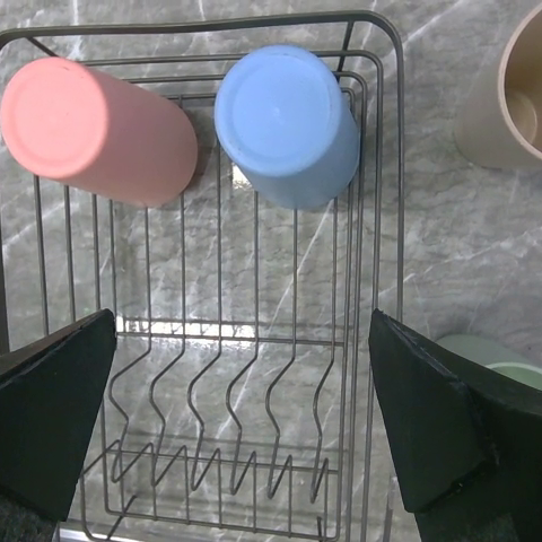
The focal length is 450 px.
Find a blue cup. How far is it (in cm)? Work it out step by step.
Location: (287, 129)
Opposite edges: (229, 157), (344, 100)
Apparent size = √((344 - 229)² + (157 - 100)²) = 128 px
Real size ≈ 5.9 cm
Depth = focal length × real size / apparent size = 450 × 5.9 / 128 = 20.7 cm
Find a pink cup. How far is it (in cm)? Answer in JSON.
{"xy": [84, 129], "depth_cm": 22.2}
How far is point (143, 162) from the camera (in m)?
0.266
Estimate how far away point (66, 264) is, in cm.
40.2
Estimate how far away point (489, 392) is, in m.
0.081
